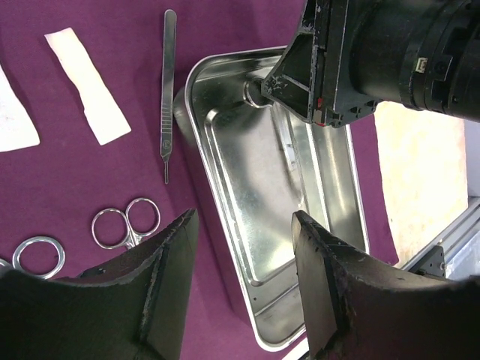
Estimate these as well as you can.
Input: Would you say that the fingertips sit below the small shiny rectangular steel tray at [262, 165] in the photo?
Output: yes
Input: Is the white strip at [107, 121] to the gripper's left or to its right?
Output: left
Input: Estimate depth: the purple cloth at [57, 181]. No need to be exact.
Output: 19 cm
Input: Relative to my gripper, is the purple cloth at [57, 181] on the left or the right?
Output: left
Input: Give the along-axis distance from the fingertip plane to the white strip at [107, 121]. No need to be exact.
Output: 8 cm
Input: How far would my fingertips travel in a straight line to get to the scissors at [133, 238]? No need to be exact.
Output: 11 cm
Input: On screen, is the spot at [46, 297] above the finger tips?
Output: no
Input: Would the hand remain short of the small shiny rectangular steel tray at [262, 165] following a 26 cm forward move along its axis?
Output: no
